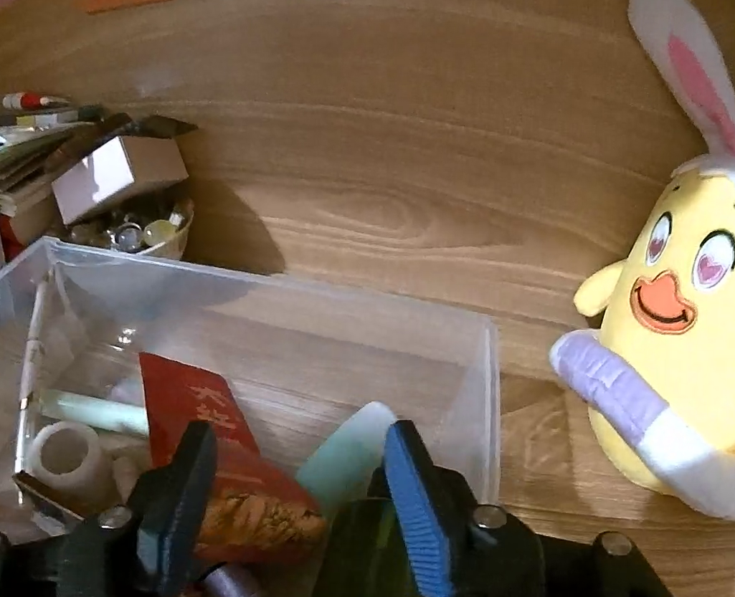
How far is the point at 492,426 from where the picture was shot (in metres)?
0.150

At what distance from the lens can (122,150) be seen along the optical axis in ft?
0.767

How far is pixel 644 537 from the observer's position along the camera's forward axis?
182 millimetres

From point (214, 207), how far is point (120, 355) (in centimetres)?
13.7

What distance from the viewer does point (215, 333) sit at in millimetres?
227

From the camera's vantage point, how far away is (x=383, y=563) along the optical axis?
0.454ft

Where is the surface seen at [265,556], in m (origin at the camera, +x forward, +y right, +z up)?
(0.136, -0.034, -0.092)

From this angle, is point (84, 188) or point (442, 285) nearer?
point (84, 188)

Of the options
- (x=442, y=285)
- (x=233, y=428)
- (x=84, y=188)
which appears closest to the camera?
(x=233, y=428)

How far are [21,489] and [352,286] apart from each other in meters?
0.261

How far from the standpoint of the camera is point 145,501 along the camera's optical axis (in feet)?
0.240

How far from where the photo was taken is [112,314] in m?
0.236

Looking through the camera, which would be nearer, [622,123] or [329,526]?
[329,526]

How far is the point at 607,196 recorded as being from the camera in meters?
0.260

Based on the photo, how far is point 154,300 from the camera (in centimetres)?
22.2

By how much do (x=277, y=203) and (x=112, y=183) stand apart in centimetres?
11.9

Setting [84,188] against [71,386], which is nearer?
[71,386]

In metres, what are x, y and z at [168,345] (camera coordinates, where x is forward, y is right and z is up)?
(0.242, -0.117, -0.027)

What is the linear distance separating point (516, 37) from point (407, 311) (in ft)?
0.581

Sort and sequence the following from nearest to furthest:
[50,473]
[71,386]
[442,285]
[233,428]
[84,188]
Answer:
[50,473]
[233,428]
[71,386]
[84,188]
[442,285]

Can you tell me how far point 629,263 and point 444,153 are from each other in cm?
13.2

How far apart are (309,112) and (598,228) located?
0.209 m

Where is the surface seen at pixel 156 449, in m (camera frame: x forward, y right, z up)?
(0.156, -0.083, -0.061)
